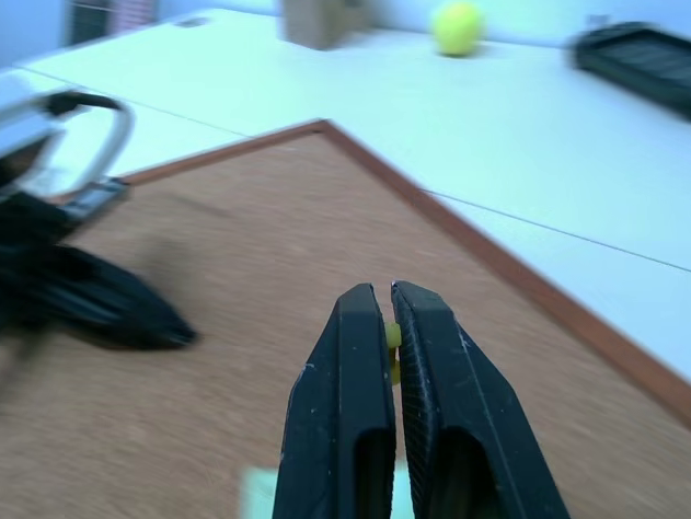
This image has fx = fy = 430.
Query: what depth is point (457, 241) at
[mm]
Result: 259 mm.
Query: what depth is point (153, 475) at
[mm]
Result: 163 mm.
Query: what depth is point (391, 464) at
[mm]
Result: 61 mm.
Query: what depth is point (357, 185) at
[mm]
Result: 316 mm.
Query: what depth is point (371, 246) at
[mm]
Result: 261 mm.
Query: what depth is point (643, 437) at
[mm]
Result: 165 mm.
